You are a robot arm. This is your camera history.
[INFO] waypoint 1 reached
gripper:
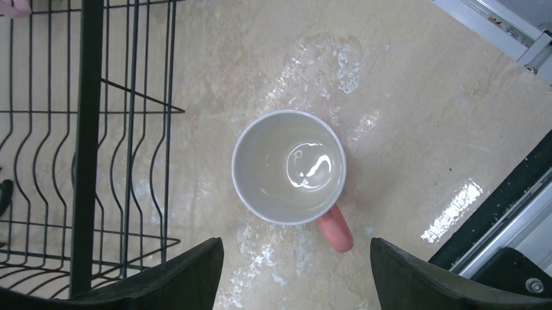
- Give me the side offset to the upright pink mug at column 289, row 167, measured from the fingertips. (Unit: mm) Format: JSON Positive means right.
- {"right_mm": -6}
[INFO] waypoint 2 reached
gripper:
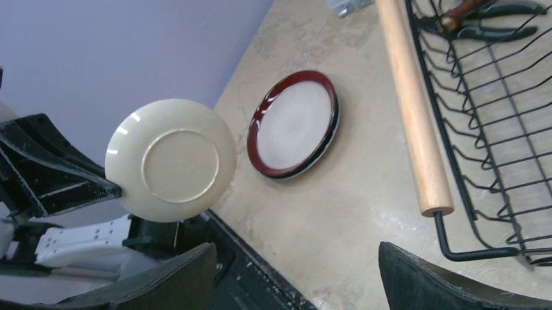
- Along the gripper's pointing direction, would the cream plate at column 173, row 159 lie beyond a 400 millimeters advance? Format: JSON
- {"result": false}
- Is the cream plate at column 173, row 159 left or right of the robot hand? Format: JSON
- {"result": "left"}
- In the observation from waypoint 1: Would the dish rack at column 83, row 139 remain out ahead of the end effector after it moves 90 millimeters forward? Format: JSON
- {"result": false}
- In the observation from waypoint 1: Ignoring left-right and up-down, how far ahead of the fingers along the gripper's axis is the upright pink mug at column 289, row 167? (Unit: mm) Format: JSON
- {"result_mm": 152}
